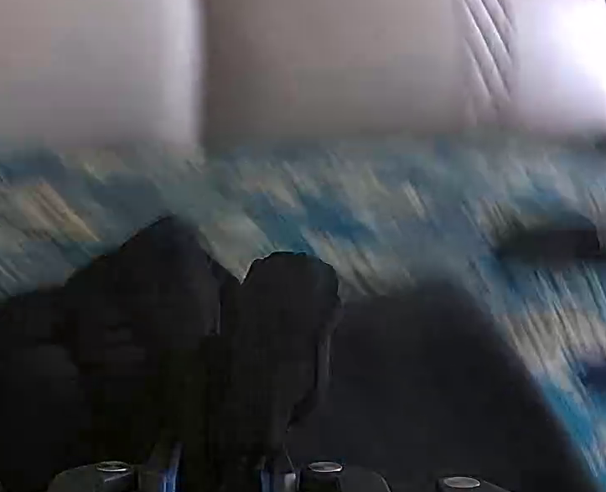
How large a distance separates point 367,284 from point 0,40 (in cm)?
35.8

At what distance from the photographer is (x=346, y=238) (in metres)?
0.374

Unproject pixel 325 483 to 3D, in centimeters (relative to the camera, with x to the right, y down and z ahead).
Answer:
(0.5, 4.0, 10.2)

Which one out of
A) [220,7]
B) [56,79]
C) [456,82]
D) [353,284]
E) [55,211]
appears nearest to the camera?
[353,284]

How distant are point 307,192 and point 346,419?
21.4cm

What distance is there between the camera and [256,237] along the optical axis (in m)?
0.362

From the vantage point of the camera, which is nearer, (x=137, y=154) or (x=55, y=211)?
(x=55, y=211)

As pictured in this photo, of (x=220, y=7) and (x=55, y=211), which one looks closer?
(x=55, y=211)

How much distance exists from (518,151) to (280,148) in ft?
0.872

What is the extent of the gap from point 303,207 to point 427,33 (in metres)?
0.328

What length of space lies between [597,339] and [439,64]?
406mm

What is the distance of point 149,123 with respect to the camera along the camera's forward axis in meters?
0.542

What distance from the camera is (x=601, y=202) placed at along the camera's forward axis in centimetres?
49.9

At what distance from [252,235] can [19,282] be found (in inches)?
5.36

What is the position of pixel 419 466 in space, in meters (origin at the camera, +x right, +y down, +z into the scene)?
(0.046, 0.084, 0.229)

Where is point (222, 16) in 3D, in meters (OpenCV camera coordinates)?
(-0.071, -0.217, 0.560)

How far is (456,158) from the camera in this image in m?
0.546

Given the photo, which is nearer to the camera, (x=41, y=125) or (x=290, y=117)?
(x=41, y=125)

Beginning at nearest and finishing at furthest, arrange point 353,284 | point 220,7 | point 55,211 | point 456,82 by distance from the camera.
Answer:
point 353,284, point 55,211, point 220,7, point 456,82

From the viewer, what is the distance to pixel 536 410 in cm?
25.9

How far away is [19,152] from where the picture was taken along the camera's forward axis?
1.548 ft

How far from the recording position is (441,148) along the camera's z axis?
0.578m

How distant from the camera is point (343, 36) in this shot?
0.598 metres
